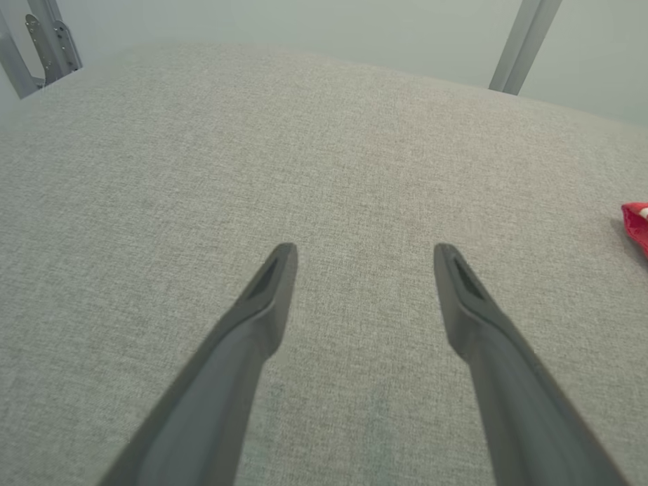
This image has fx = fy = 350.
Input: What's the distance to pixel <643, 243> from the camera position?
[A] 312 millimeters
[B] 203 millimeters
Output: B
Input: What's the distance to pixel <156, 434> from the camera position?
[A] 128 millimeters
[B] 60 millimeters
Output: B
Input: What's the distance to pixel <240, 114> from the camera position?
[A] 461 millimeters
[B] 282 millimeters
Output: B
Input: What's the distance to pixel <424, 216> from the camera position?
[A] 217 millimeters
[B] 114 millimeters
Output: A
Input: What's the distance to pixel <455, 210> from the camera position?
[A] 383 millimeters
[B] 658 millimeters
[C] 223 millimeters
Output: C
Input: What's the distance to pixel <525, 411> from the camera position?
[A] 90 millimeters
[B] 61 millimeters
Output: B
